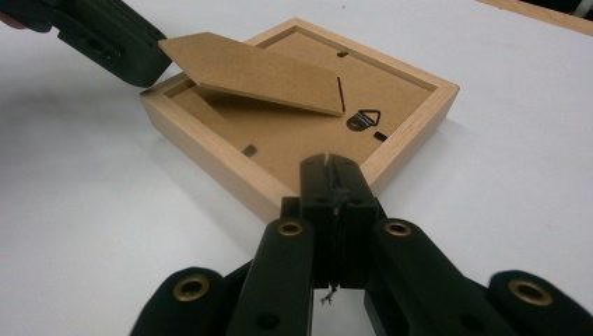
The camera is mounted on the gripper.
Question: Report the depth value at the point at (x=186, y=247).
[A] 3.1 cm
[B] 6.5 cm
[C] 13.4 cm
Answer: C

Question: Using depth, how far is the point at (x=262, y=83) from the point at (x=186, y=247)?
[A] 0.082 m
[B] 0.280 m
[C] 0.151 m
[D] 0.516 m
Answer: A

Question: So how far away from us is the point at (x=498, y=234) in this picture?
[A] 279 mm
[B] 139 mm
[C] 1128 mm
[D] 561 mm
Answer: B

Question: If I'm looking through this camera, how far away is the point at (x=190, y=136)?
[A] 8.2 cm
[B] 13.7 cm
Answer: B

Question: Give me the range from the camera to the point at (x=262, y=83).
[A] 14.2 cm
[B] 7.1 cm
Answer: A

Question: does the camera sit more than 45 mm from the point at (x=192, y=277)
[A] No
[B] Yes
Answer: B

